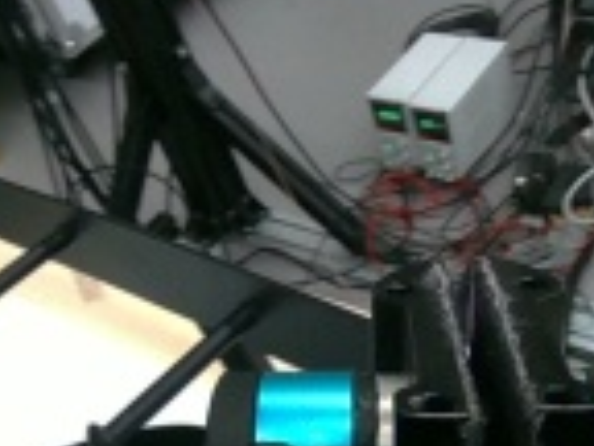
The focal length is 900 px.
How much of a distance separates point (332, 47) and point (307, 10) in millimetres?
216

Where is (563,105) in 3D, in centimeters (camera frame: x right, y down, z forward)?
(46.1, -20.2, 154.1)

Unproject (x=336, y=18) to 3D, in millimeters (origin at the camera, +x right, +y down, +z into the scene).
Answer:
(97, -470, 2134)

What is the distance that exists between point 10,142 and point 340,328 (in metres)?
2.027

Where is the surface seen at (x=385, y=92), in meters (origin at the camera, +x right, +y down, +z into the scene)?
(0.153, -0.216, 1.528)

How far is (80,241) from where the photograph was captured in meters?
0.222

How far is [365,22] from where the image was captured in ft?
6.800

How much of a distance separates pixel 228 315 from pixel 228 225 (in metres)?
1.365

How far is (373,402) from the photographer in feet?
0.283

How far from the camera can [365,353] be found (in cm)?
16.5

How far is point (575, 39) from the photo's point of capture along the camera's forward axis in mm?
1509

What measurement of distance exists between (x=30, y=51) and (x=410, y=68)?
2.104 ft

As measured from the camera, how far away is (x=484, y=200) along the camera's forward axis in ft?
4.842

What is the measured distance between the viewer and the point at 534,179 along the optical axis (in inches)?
56.85

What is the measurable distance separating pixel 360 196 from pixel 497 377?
1494mm

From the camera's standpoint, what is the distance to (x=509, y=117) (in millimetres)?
1579

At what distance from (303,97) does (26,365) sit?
4.824ft

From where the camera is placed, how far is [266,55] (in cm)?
208.6
